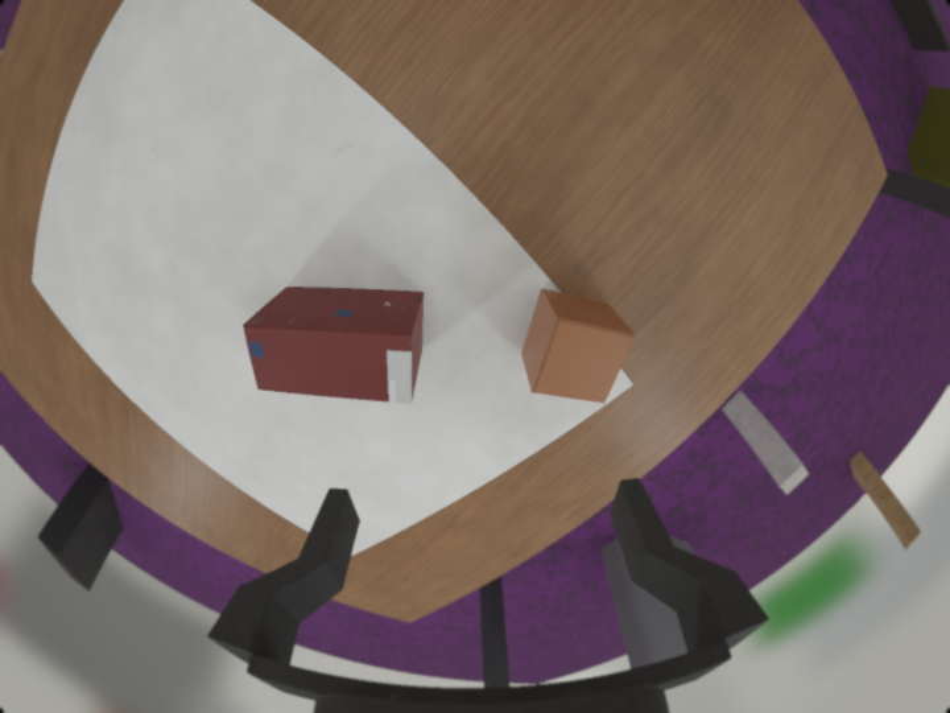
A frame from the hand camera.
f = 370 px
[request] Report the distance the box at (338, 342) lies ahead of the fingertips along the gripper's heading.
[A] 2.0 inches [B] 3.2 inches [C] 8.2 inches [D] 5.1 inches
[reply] A
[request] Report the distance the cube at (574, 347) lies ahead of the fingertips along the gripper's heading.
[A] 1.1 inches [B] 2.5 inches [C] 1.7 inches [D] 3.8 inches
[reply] B
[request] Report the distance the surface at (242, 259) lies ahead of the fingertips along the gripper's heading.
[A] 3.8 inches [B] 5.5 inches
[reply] A
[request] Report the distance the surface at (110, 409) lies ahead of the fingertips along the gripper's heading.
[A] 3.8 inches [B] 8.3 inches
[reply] A
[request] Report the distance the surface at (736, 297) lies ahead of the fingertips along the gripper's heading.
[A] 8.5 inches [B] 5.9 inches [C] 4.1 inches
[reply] C
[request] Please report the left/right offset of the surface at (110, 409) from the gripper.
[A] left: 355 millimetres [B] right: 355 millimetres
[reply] A
